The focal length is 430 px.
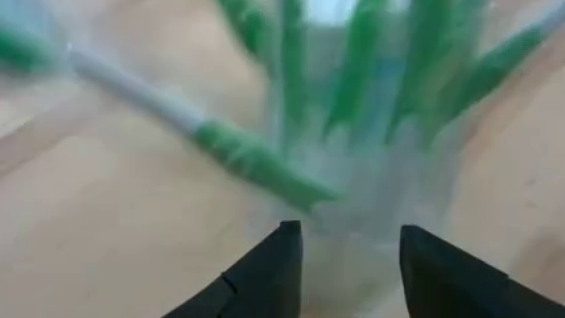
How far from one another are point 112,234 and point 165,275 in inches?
1.26

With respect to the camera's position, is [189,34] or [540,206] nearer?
[540,206]

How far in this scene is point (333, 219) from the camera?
196mm

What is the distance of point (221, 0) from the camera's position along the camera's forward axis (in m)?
0.282

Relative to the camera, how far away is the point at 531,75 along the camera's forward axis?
0.254 metres

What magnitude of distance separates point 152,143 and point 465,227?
16.1 centimetres

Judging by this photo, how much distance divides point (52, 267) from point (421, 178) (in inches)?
6.89

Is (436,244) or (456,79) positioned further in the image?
(456,79)

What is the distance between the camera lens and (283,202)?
205 mm

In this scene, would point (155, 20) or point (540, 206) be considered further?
point (155, 20)

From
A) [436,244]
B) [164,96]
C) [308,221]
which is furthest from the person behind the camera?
[164,96]

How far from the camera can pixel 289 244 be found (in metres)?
0.091

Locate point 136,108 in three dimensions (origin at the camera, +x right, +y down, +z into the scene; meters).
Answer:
(-0.078, -0.027, 0.235)

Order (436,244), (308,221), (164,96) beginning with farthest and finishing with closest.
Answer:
(164,96), (308,221), (436,244)

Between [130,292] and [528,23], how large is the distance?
11.47 inches

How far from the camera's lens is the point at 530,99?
0.243 meters

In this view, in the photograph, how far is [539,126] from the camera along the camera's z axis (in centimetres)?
23.3

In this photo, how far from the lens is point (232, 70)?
0.822 ft

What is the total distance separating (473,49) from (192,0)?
183 millimetres

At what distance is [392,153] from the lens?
8.49 inches

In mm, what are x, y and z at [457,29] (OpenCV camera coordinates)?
(113, -84, 270)

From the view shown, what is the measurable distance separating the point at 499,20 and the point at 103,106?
0.255m

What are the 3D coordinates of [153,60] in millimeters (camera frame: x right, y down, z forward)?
(-74, -57, 254)
